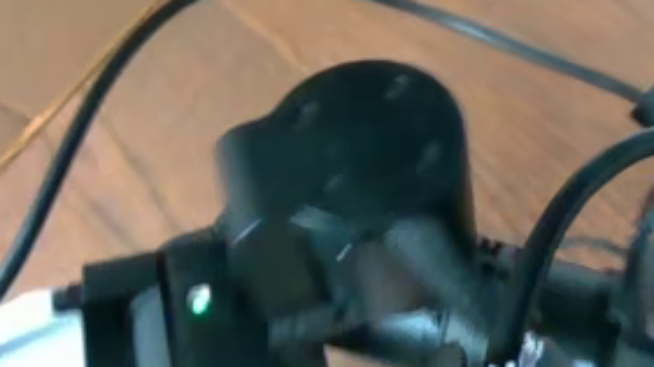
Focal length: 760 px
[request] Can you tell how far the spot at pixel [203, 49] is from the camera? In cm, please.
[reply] 87.6 cm
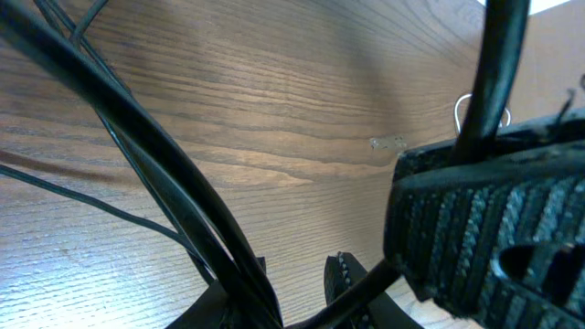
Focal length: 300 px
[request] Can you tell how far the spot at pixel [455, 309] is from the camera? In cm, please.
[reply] 4.1 cm
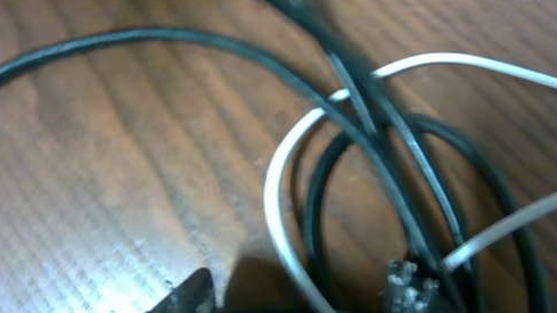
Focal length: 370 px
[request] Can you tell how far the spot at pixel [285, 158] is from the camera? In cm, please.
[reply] 11.3 cm
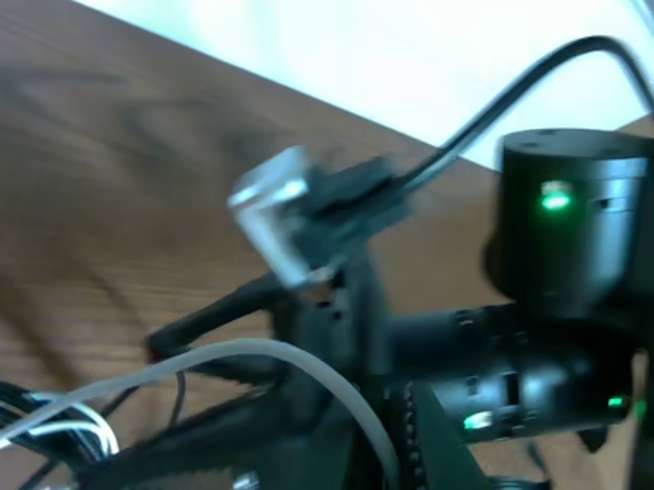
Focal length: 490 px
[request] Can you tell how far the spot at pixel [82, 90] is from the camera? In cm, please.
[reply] 43.6 cm
